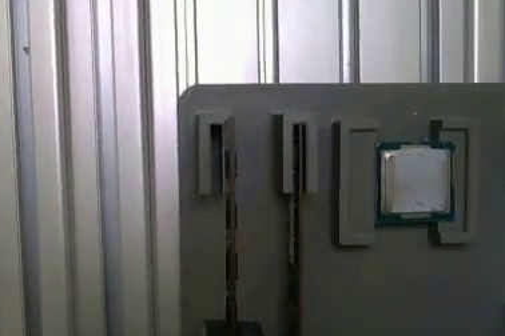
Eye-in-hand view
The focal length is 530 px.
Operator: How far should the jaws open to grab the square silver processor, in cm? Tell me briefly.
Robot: A grasp on the square silver processor requires a jaw opening of about 3.2 cm.
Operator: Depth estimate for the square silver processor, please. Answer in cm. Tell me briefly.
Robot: The camera is separated from the square silver processor by 23.6 cm.
